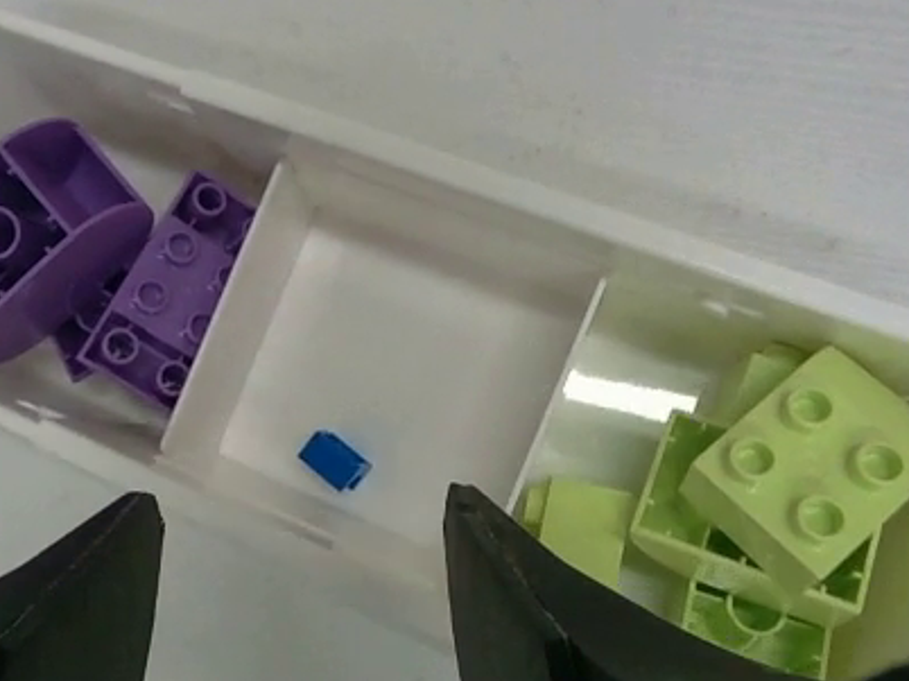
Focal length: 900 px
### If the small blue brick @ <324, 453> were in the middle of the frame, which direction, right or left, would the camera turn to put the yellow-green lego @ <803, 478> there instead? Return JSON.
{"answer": "right"}

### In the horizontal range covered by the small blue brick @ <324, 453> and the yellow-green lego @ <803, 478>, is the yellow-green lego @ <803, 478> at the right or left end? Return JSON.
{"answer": "right"}

